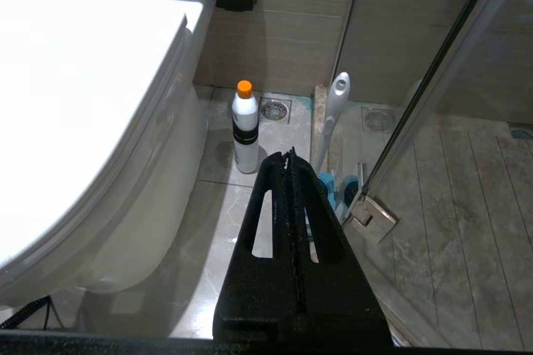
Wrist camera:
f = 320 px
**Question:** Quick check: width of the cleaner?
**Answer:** roughly 6.1 centimeters

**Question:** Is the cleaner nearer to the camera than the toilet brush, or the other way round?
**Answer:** the toilet brush

